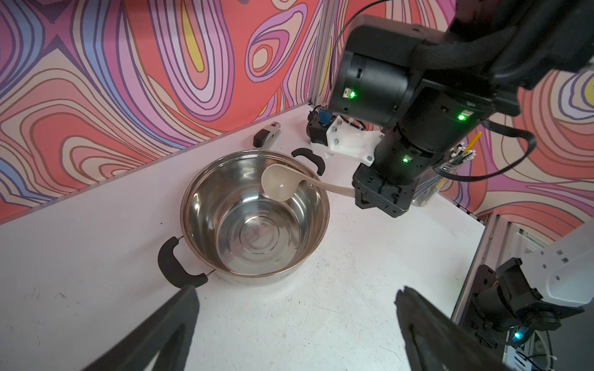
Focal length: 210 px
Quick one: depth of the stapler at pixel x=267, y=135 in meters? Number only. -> 0.610
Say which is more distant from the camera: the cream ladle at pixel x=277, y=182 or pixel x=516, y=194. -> pixel x=516, y=194
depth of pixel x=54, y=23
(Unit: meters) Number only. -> 0.345
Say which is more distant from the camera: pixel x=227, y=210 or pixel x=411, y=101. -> pixel x=227, y=210
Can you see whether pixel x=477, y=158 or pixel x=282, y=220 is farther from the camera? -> pixel x=477, y=158
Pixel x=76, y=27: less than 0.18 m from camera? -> nope
